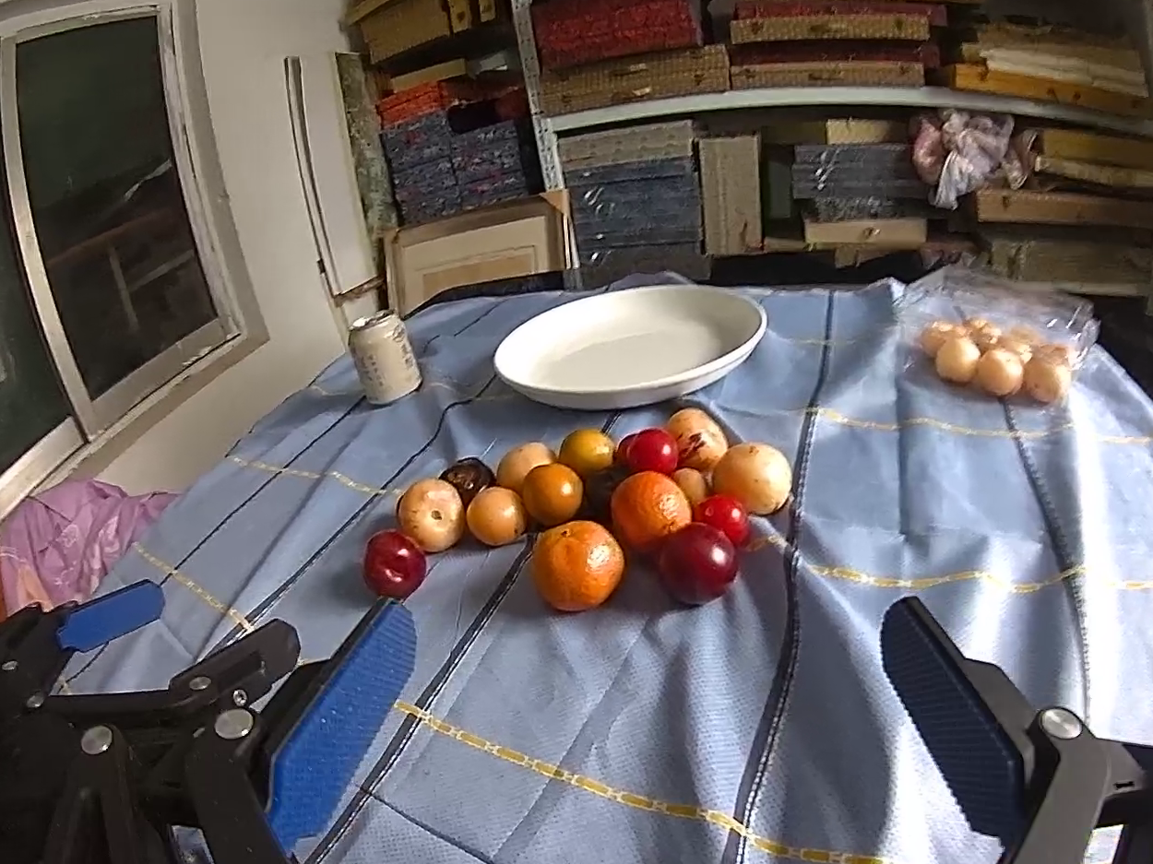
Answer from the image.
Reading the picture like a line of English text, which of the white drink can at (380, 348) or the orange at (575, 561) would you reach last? the orange
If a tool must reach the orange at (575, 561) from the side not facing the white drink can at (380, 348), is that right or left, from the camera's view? right
